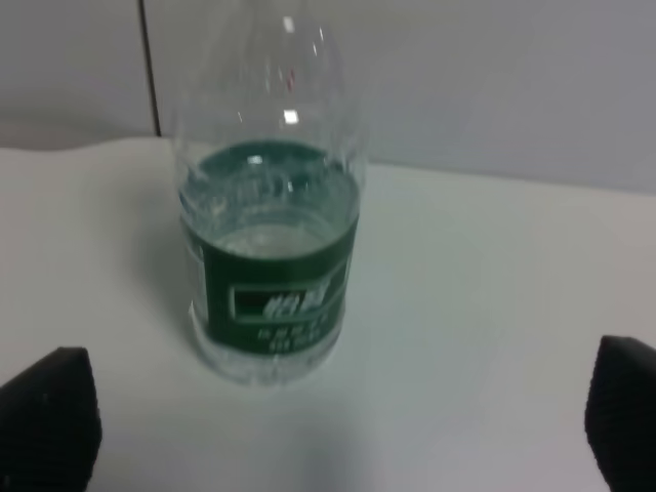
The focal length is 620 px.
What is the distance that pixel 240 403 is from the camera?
203 mm

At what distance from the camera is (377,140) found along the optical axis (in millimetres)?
332

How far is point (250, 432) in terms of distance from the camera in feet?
0.641

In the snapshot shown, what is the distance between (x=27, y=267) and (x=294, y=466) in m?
0.127

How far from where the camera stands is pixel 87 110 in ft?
1.100

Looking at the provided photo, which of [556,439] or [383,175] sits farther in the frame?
[383,175]

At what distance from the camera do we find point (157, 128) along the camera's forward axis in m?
0.340

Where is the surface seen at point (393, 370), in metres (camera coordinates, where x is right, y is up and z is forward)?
(0.022, -0.043, 0.219)

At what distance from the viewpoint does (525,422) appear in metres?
0.210

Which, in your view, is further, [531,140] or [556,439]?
[531,140]

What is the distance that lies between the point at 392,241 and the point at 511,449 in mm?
102

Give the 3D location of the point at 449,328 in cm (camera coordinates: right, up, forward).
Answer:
(4.5, -3.1, 23.7)

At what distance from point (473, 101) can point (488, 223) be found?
67mm

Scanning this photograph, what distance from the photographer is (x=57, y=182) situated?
0.277 meters

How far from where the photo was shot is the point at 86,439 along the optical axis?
0.116m

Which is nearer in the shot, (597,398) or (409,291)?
(597,398)

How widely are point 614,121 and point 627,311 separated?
4.36 inches

